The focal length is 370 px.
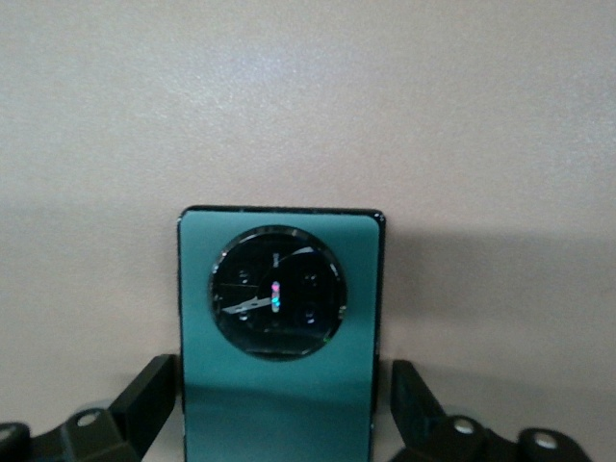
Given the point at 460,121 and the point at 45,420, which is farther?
the point at 45,420

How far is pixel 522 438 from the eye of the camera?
3.81 inches

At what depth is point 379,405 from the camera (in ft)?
0.471

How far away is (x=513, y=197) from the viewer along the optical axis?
131 mm

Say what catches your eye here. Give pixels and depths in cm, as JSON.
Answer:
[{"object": "green phone", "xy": [277, 337], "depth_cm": 12.6}]

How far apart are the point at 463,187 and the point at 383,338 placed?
0.205 feet

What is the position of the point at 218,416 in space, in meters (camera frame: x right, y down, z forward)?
(-0.034, 0.068, 0.137)

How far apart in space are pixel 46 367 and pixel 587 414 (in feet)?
0.695

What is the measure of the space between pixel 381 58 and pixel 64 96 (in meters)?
0.115

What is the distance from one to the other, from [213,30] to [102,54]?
41mm

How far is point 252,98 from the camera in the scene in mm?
132

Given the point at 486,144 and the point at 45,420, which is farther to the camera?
the point at 45,420

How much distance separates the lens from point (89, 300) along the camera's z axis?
5.68 inches

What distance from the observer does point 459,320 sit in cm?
13.8

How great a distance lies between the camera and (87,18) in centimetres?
13.1

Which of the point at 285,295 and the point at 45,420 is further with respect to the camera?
the point at 45,420

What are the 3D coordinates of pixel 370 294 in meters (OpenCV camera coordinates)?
(0.021, 0.021, 0.129)

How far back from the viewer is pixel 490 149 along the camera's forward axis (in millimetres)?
130
